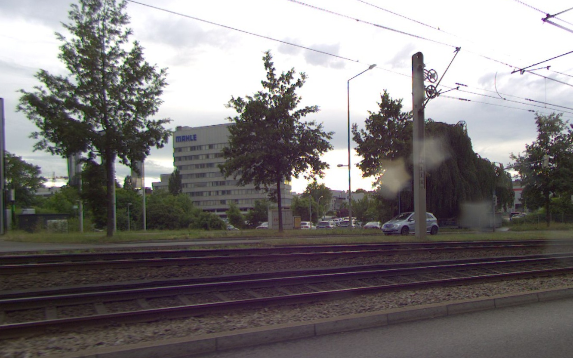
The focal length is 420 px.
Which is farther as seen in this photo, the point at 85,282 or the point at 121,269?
the point at 121,269

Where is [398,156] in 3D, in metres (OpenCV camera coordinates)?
(9.13, -1.76, 34.09)

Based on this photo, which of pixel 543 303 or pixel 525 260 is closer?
pixel 543 303

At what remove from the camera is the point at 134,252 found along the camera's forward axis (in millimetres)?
10538

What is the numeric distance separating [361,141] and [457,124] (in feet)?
40.4

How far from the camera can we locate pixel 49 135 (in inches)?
843

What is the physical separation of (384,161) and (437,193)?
28.2ft

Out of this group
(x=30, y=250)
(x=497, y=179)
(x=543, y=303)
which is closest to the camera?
(x=543, y=303)

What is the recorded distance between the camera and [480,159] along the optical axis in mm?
39862

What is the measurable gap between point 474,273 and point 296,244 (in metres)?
5.21

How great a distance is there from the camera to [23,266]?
318 inches

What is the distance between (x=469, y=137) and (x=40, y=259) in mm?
36741

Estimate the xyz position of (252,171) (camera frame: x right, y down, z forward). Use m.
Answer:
(-2.31, -0.46, 29.40)

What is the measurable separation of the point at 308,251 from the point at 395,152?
2363 cm

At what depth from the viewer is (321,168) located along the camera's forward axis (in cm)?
2861

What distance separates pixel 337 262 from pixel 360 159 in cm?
2315

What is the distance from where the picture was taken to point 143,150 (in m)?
25.2

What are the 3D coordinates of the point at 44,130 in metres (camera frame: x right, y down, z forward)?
(-12.40, -2.36, 22.70)

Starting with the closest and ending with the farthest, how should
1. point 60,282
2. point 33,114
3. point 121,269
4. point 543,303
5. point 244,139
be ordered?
point 543,303 → point 60,282 → point 121,269 → point 33,114 → point 244,139

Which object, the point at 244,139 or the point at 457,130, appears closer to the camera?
the point at 244,139

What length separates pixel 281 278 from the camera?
862 centimetres

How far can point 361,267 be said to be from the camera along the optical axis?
9.61m

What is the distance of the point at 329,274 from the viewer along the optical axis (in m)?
9.23
